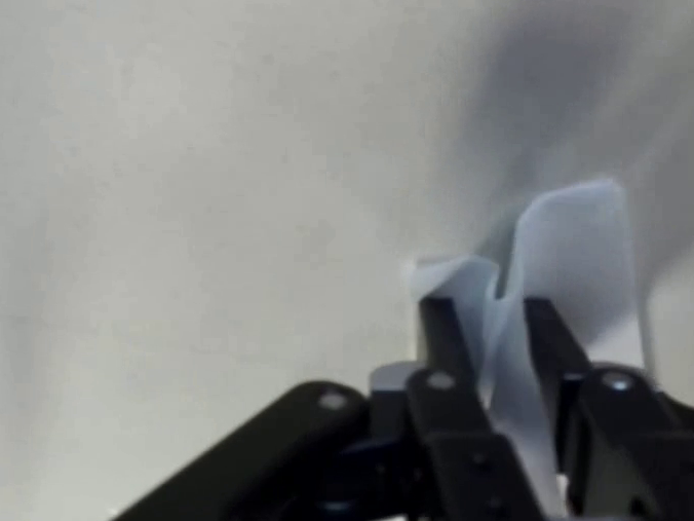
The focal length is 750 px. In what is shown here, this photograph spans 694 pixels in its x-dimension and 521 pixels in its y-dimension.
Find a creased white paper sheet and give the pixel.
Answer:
[580,251]

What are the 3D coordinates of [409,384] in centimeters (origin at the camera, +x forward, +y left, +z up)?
(12.7, -1.0, -2.1)

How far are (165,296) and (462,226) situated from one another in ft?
0.225

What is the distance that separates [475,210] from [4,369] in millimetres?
124

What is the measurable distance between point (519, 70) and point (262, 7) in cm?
4.5

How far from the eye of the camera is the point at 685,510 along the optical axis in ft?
0.292

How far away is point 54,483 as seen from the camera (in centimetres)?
23.3

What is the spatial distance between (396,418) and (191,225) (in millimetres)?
61

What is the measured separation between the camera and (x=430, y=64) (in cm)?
13.0

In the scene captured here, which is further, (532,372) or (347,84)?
(532,372)

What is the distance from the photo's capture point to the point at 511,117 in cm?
13.8

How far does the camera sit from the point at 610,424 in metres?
0.117

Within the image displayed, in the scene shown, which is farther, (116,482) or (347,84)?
(116,482)

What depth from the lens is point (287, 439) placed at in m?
0.109

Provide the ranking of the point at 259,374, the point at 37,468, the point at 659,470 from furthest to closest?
the point at 37,468
the point at 259,374
the point at 659,470

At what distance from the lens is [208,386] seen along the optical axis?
19.8cm

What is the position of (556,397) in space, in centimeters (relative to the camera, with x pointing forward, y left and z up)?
(14.1, -3.9, -2.6)

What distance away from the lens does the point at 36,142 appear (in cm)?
14.0
